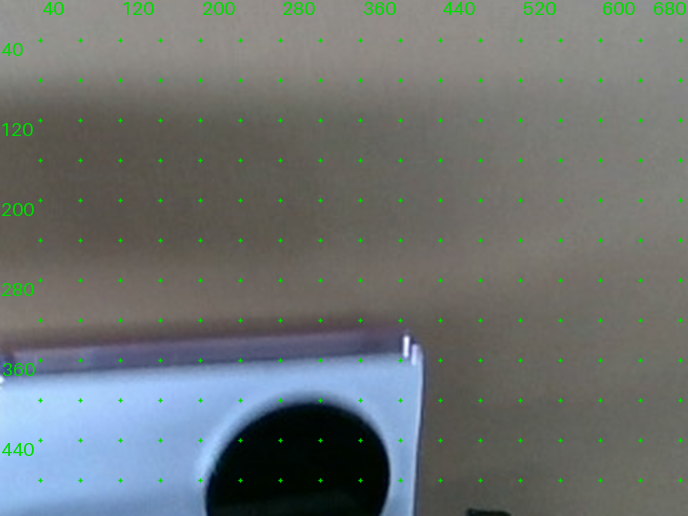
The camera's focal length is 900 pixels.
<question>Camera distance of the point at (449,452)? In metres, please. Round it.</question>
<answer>0.19 m.</answer>
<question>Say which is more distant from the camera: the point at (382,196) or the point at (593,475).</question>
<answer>The point at (593,475).</answer>
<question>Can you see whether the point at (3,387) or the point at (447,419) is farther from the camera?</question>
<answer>The point at (447,419).</answer>
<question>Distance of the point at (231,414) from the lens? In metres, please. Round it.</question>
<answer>0.15 m.</answer>
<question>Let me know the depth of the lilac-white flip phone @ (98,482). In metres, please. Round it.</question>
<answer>0.15 m.</answer>
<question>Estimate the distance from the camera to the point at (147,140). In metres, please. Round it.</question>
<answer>0.15 m.</answer>
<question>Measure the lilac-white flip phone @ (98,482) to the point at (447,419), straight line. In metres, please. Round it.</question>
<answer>0.07 m.</answer>
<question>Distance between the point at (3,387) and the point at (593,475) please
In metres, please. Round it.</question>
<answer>0.12 m.</answer>
